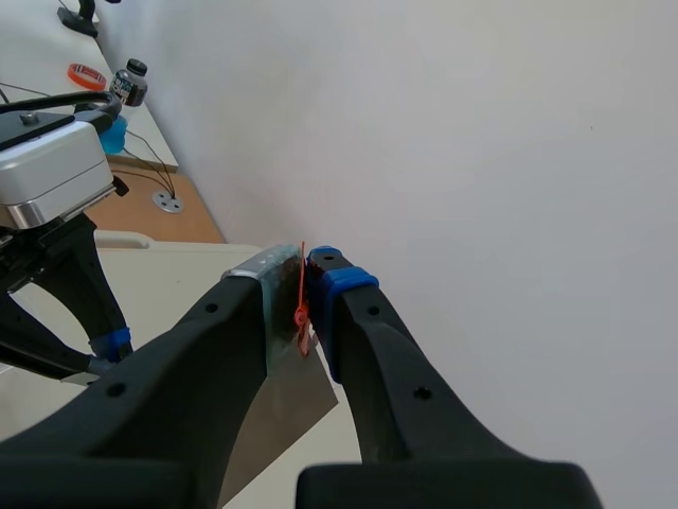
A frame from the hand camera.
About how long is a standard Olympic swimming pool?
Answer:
50 metres
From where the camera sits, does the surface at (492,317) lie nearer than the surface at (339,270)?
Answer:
no
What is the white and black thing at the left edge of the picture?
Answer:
It looks like part of another robot arm with a black gripper.
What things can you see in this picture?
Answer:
I can see black gripper fingers holding something thin and orange, part of another robot arm, a roll of tape, a small dark bottle, a pale table and a plain wall.
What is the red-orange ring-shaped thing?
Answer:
A roll of tape
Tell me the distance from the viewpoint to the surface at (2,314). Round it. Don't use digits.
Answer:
seventeen centimetres
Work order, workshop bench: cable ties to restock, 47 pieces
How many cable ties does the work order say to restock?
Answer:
The work order says to restock 47 cable ties.
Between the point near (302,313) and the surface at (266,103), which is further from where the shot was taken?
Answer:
the surface at (266,103)
